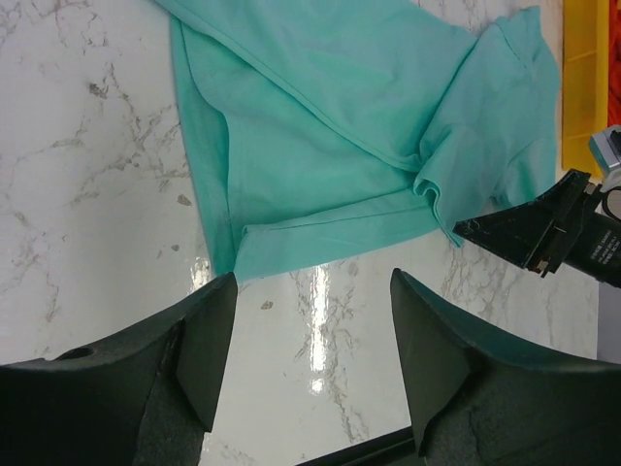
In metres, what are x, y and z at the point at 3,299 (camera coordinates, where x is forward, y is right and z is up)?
(0.211, -0.175, -0.036)

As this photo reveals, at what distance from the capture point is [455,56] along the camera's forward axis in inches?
16.55

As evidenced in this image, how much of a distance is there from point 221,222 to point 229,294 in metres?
0.152

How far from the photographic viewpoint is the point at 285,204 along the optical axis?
0.313 meters

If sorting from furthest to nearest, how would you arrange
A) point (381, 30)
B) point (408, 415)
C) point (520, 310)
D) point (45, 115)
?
point (520, 310) > point (408, 415) > point (381, 30) > point (45, 115)

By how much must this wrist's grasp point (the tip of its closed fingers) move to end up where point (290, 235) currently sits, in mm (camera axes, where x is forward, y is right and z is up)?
(151, -18, 18)

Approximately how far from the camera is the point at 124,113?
0.246 meters

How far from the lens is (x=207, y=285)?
13.0cm

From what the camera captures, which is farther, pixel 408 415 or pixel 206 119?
pixel 408 415

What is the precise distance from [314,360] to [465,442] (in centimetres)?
26.6

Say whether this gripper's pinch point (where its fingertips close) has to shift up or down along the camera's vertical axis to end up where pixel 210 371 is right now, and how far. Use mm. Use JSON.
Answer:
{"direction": "down", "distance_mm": 22}

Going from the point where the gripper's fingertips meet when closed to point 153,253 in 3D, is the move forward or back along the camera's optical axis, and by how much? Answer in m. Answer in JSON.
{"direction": "forward", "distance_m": 0.107}

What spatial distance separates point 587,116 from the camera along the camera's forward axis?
1.867ft

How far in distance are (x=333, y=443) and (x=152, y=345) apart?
0.318m

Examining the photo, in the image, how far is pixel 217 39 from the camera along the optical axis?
10.62 inches

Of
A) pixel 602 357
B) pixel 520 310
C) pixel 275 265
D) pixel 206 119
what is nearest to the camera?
pixel 206 119

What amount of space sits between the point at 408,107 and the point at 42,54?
303 mm

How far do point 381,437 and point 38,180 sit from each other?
36.6 centimetres

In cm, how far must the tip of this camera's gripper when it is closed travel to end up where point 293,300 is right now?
17.5

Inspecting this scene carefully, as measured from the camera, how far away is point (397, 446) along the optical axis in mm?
394

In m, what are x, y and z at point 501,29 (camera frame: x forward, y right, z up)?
(0.464, 0.229, 0.253)

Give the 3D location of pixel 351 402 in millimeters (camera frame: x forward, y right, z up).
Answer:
(357, 34, -158)

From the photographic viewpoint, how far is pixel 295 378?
0.322 meters

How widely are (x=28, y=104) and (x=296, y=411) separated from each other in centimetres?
29.1

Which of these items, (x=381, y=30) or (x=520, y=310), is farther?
(x=520, y=310)

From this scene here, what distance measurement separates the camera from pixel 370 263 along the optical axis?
0.370 m

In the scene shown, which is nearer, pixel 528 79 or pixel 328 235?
pixel 328 235
